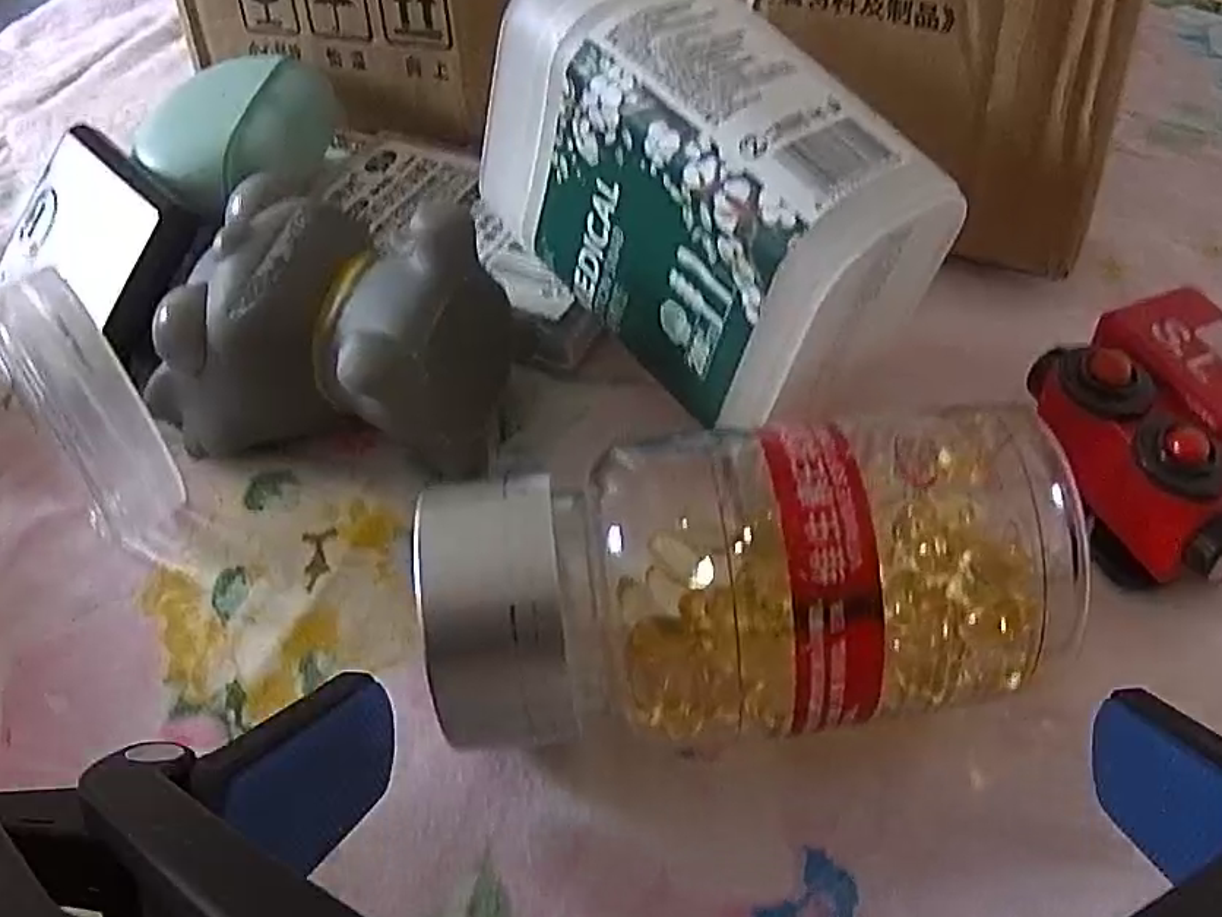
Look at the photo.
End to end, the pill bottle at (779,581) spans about 9.1 centimeters.
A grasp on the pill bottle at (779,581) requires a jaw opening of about 4.3 centimeters.
